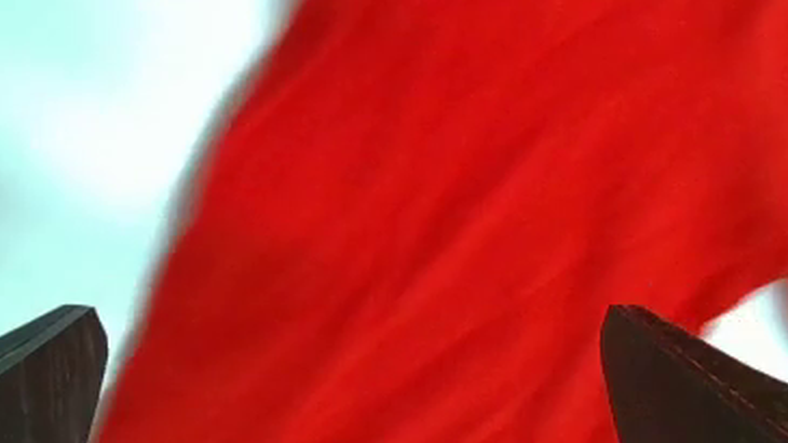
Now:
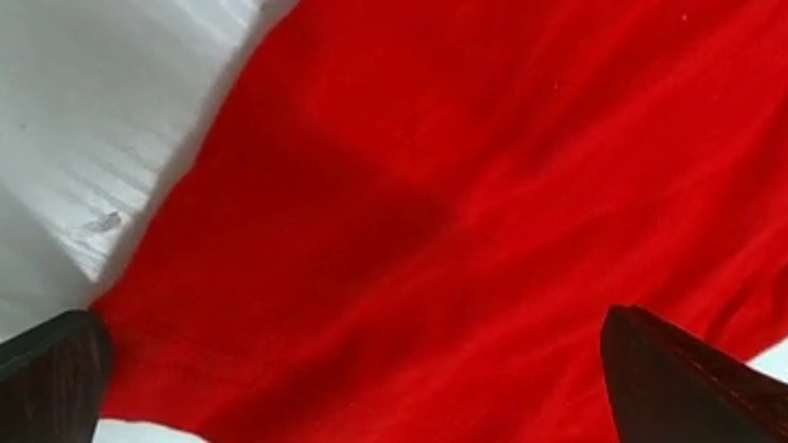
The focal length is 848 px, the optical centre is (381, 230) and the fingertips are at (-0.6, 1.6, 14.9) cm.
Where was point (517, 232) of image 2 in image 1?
[407, 352]
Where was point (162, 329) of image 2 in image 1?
out of view
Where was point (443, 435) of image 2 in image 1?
out of view
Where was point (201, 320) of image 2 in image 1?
out of view
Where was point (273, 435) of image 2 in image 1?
out of view
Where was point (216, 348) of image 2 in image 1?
out of view
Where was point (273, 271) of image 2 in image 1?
[216, 412]
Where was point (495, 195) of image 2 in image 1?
[381, 325]
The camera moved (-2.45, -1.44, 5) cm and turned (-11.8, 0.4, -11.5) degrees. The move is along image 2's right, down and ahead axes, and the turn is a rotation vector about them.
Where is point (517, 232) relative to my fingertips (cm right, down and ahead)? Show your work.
In image 1: (407, 352)
Lens distortion: small
Corrected for the turn = (407, 352) rotated by (11.8, -0.4, 11.5) degrees = (394, 180)
Disparity in x = 394 − 517 = -123 px
Pixels from centre = 394 − 381 = 13 px
Depth = (focal length × move right − pixels from centre × move ahead) ÷ disparity = (848 × (-2.45) − 13 × 5) ÷ (-123) = (-2077.6 − 65) ÷ (-123) = -2142.6 ÷ (-123) = 17.4 cm
Right of the camera = (x − centre x) × depth ÷ focal length = (517 − 381) × 17.4 ÷ 848 = 2.8 cm
Down from the camera = (y − centre y) × depth ÷ focal length = (232 − 230) × 17.4 ÷ 848 = 0.0 cm
From the fingertips = (right, down, depth) − fingertips = (2.8, 0.0, 17.4) − (-0.6, 1.6, 14.9) = (3.4, -1.6, 2.5) cm
Between the fingers? no
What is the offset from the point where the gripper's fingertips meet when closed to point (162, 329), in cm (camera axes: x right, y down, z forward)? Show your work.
In image 1: out of view, so can't triangulate
Depth by eye ≈ 15.5 cm
Right of the camera = (x − centre x) × depth ÷ focal length = (162 − 381) × 15.5 ÷ 848 = -4.0 cm
Down from the camera = (y − centre y) × depth ÷ focal length = (329 − 230) × 15.5 ÷ 848 = 1.8 cm
From the fingertips = (right, down, depth) − fingertips = (-4.0, 1.8, 15.5) − (-0.6, 1.6, 14.9) = (-3.4, 0.2, 0.6) cm
Between the fingers? maybe
